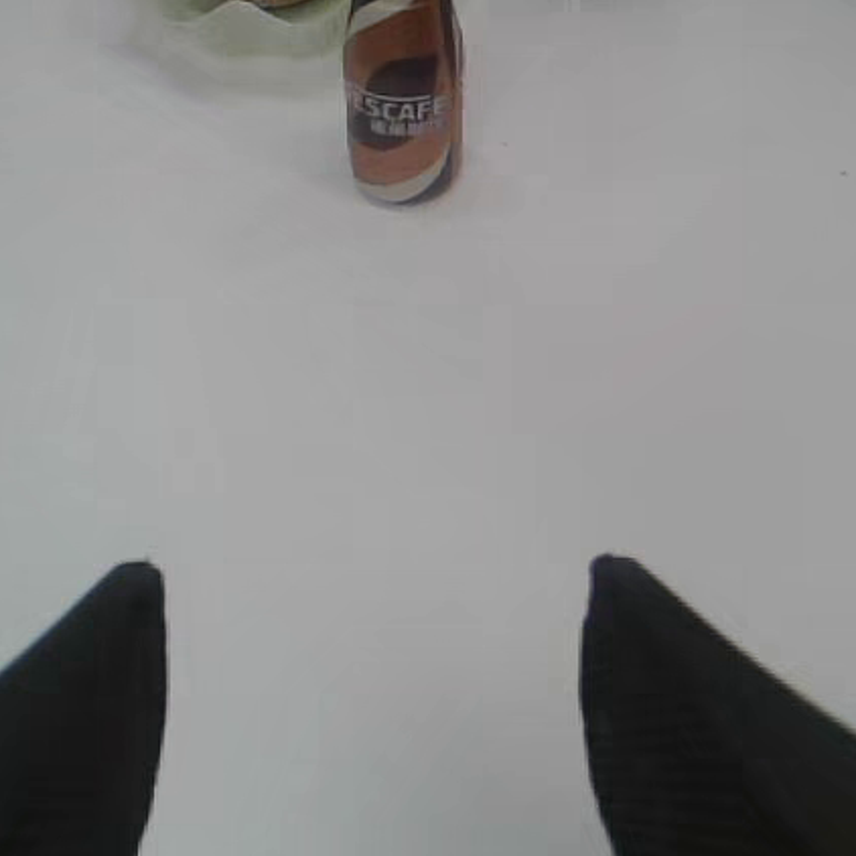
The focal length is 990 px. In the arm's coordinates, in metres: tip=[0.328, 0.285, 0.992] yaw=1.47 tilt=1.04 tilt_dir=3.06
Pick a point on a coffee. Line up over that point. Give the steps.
Coffee: at (402, 86)
Spot straight below the gripper: below the picture
Gap right in the picture ≈ 0.012 m
Gap up in the picture ≈ 0.330 m
Picture right, in the arm's axes = (cos(yaw), sin(yaw)) = (cos(1.47), sin(1.47)) = (0.101, 0.995)
Picture up, in the arm's axes = (-sin(yaw), cos(yaw)) = (-0.995, 0.101)
Move = gap right · picture right + gap up · picture up = 0.012 · (0.101, 0.995) + 0.330 · (-0.995, 0.101) = (-0.327, 0.045) m
New position = tip + move = (0.328, 0.285) + (-0.327, 0.045) = (0.001, 0.330) m
Length of the move = √((-0.327)² + 0.045²) = 0.330 m
Lined up to begin with (within 0.02 m)? 0.330 ≥ 0.02, so no
